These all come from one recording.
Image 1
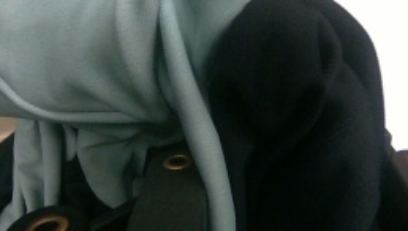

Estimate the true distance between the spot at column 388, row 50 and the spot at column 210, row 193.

About 31.9 cm, straight-line.

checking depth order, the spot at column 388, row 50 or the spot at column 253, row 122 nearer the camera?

The spot at column 253, row 122, by the look of it.

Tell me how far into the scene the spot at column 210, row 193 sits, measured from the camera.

Depth: 6.8 cm.

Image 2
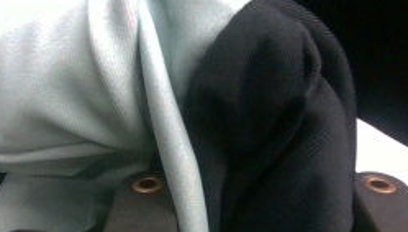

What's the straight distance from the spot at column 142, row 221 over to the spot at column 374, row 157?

I get 45.5 cm.

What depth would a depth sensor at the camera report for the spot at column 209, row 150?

7.0 cm, roughly.

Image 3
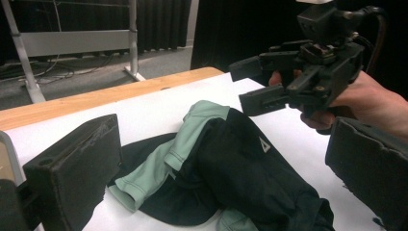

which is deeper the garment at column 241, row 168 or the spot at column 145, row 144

That would be the spot at column 145, row 144.

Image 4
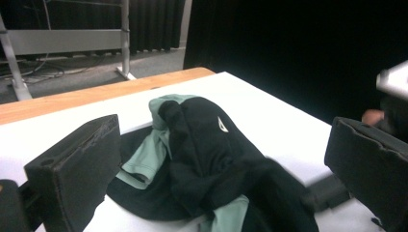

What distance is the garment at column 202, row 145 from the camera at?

Depth: 24.4 cm.

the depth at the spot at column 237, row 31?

Roughly 147.9 cm.

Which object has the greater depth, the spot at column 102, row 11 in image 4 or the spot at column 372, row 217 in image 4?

The spot at column 102, row 11 in image 4, it's more distant.

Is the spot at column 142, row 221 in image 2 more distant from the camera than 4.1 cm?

yes

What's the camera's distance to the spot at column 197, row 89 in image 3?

Somewhere near 54.3 cm.

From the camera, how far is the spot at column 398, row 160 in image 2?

Roughly 46.2 cm.

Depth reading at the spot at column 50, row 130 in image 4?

I'd estimate 32.5 cm.

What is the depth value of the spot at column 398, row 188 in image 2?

That's 7.4 cm.

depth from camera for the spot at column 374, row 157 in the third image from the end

I'd say 45.6 cm.

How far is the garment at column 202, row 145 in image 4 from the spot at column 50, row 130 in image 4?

That's roughly 25.2 cm.

